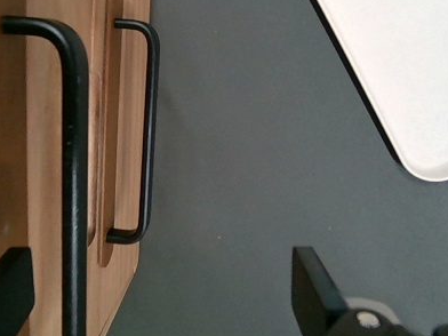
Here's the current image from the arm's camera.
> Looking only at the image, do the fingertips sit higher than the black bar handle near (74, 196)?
no
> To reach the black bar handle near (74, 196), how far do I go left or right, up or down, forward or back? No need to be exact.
left: 3 centimetres, up: 2 centimetres and forward: 2 centimetres
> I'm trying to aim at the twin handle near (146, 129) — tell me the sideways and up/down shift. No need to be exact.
left: 2 centimetres and up: 1 centimetre
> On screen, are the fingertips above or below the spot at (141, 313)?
above
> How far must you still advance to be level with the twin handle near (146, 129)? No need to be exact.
about 18 centimetres
